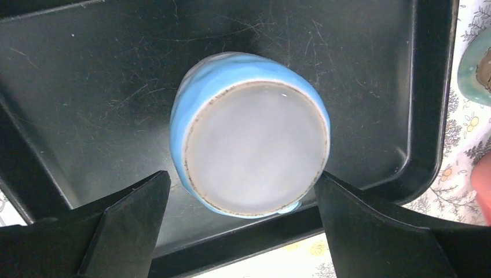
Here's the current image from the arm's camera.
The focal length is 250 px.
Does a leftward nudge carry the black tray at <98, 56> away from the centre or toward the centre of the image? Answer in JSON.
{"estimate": "away from the centre"}

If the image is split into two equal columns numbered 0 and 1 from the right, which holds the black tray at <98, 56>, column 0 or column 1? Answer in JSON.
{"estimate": "column 1"}

